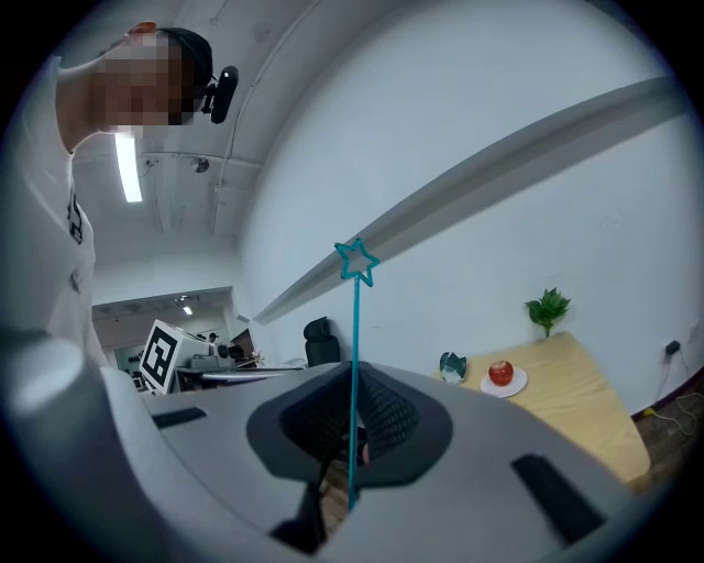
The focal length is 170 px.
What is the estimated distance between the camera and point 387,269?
921mm

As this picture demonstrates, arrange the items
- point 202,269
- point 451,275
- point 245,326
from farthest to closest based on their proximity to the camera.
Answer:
point 245,326 > point 202,269 > point 451,275

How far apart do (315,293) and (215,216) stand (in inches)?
95.17

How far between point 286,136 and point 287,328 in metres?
2.15

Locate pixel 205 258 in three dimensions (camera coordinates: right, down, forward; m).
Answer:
(-2.706, -0.409, 2.413)

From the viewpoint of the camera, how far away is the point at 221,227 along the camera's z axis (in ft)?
8.27

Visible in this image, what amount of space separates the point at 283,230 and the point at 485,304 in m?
1.55

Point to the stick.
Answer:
[355, 353]

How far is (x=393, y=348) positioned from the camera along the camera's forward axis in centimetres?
95.2

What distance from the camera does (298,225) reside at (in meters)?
1.21

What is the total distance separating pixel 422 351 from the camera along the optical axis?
82.4 centimetres

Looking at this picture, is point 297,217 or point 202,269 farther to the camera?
point 202,269

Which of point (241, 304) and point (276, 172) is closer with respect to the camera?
point (276, 172)

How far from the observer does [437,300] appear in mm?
754

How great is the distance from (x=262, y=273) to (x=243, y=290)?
124.8cm

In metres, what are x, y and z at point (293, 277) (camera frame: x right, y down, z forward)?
(-0.510, -0.031, 1.344)

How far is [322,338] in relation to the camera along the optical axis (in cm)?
121.9

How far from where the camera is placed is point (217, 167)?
1478 millimetres
